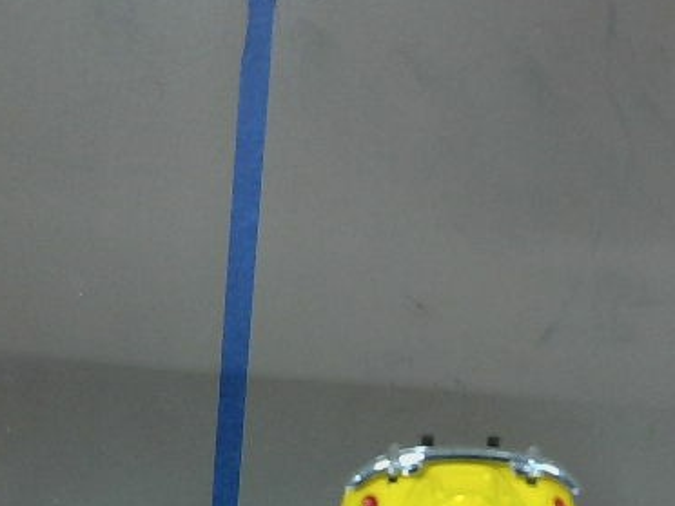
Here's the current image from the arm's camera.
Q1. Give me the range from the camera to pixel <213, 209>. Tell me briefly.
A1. Close to 0.308 m.

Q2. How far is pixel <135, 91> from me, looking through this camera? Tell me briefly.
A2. It's roughly 0.304 m from the lens.

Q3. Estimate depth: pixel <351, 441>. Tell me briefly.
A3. 0.318 m from the camera.

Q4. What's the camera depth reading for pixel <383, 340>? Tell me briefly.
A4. About 0.311 m.

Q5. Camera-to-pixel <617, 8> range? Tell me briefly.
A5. It's about 0.290 m away.

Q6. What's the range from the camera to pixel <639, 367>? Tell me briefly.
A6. It's about 0.307 m away.

